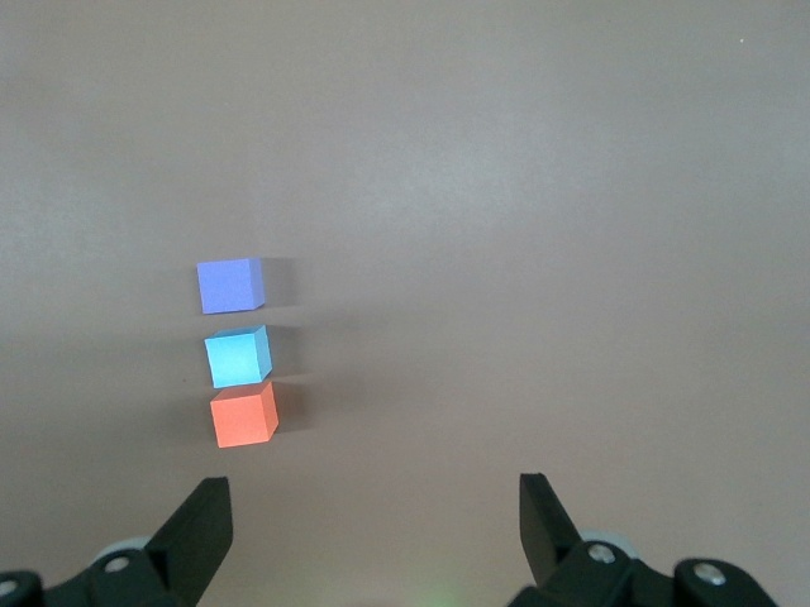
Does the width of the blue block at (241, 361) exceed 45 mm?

yes

